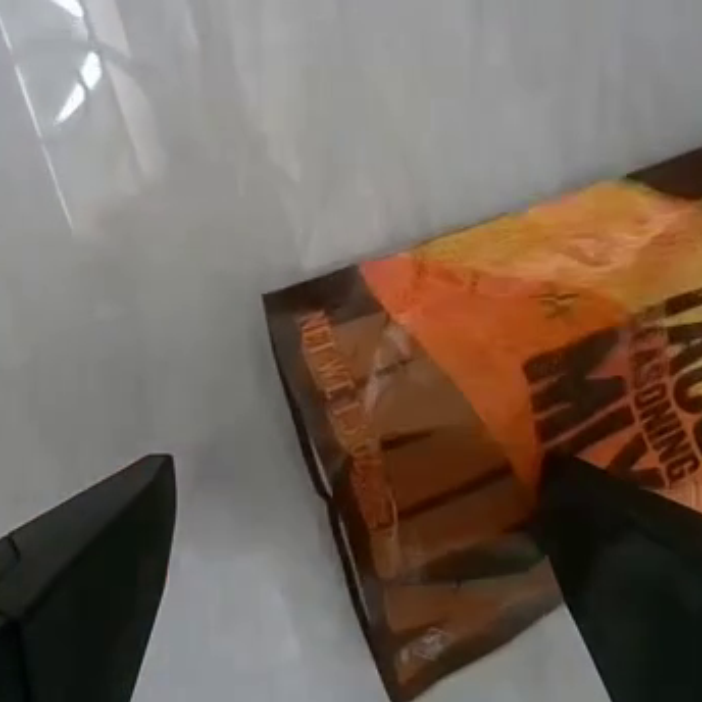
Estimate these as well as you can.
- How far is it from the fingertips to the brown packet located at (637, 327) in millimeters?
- Something like 55 mm.
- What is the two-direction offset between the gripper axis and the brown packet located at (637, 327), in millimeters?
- Move the gripper 47 mm right and 24 mm up.
